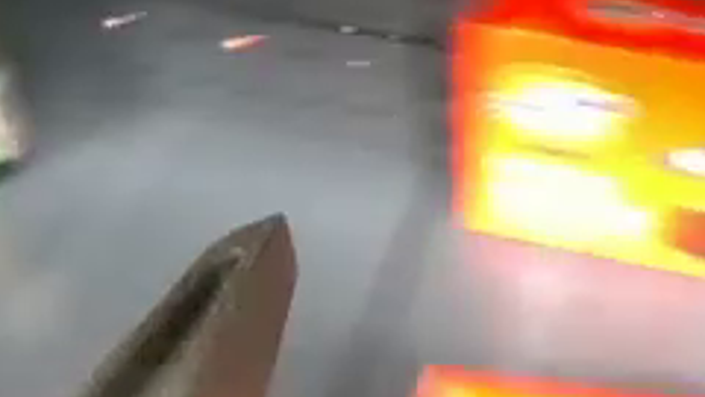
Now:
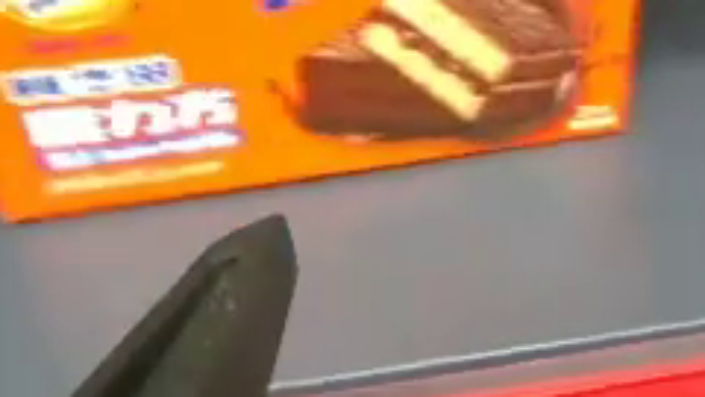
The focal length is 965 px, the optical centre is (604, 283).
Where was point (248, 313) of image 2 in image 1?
on the gripper
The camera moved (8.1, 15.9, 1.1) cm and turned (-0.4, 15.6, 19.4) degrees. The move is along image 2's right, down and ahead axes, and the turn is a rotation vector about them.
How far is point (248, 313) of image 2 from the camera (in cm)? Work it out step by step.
Same point in image 1: it moves with the camera, so can't triangulate
Depth by eye ≈ 10.7 cm
